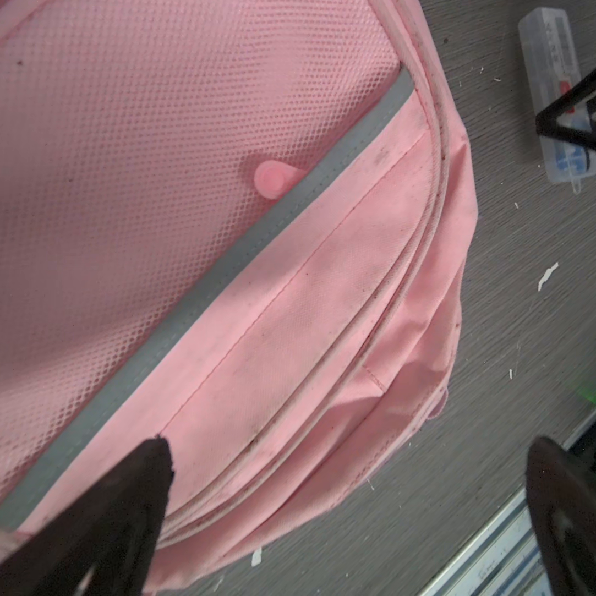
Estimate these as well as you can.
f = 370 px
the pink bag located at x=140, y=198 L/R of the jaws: Left.
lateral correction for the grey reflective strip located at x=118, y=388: Left: 8 centimetres.
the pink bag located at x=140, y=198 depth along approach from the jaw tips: 6 centimetres.
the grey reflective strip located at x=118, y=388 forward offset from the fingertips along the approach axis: 4 centimetres.
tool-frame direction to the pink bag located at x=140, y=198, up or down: Up.
